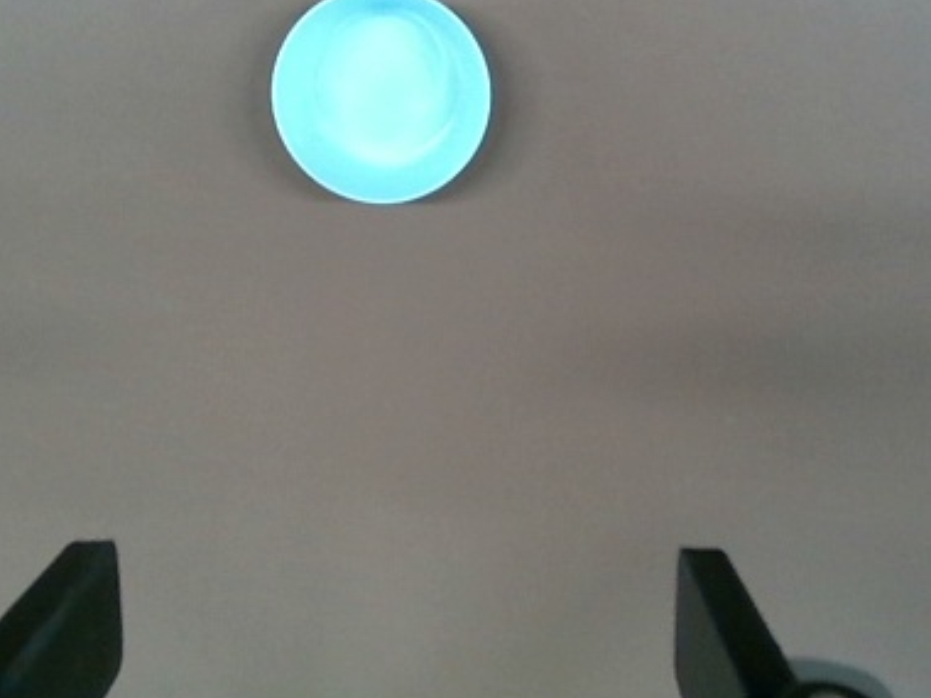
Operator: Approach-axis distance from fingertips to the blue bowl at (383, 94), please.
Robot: Approx. 16.2 inches.
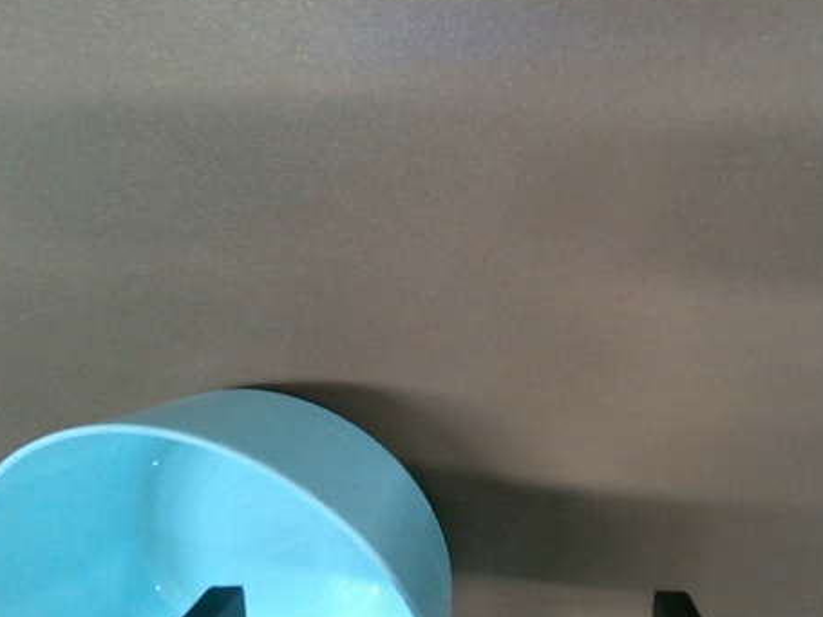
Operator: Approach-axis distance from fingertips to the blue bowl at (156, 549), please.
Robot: Approx. 1.6 inches.
